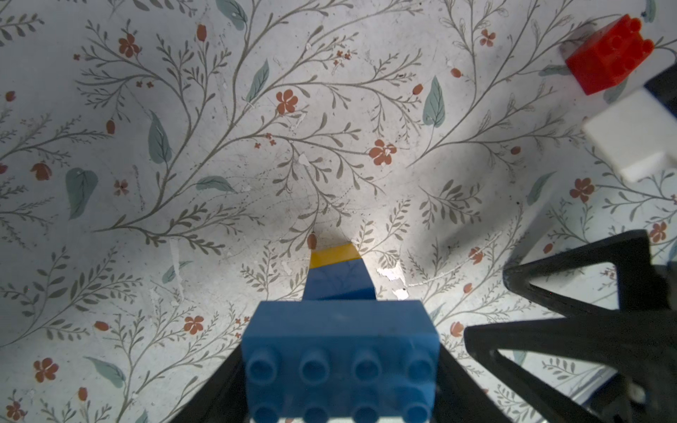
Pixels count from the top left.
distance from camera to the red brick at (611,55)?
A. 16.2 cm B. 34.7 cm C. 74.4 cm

A

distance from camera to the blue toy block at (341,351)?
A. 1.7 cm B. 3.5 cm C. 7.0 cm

C

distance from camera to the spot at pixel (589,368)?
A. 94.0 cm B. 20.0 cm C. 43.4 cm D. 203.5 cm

B

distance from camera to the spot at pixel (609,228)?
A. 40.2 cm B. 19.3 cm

B

